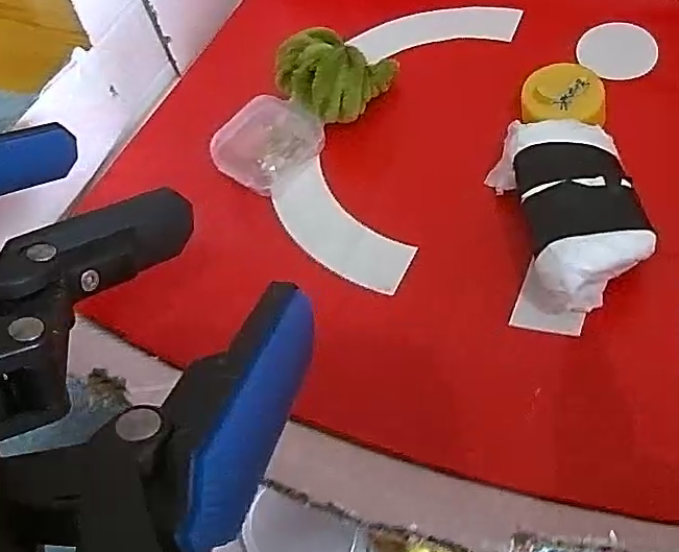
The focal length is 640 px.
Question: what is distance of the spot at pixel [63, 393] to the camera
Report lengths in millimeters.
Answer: 113 mm

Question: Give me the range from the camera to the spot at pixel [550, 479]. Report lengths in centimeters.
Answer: 14.8 cm

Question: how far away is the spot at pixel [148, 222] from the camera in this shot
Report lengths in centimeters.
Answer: 15.4 cm

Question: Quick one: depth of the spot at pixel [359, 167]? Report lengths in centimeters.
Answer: 21.9 cm

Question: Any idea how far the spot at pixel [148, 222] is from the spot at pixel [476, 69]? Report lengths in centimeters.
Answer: 14.0 cm

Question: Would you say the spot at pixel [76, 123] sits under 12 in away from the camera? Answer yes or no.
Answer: yes

